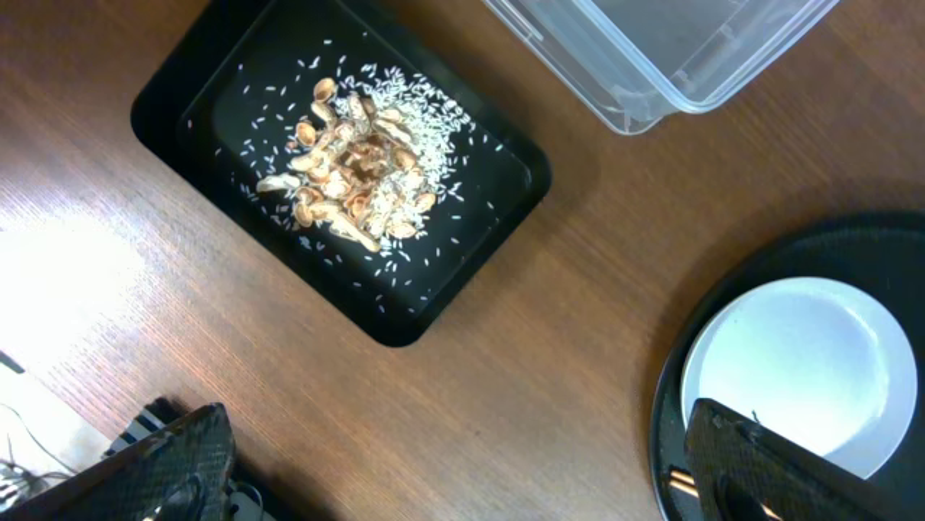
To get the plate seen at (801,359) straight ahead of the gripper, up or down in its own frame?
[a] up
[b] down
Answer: b
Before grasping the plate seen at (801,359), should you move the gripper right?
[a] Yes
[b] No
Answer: a
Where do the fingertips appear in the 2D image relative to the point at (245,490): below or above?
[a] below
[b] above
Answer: b
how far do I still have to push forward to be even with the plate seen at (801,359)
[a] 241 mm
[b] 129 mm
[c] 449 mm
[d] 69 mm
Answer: a
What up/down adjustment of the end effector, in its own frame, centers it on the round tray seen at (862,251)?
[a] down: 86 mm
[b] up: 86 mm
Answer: a
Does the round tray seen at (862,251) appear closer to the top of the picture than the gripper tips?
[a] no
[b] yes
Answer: b
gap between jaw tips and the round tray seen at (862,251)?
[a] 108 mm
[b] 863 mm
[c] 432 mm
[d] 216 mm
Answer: c
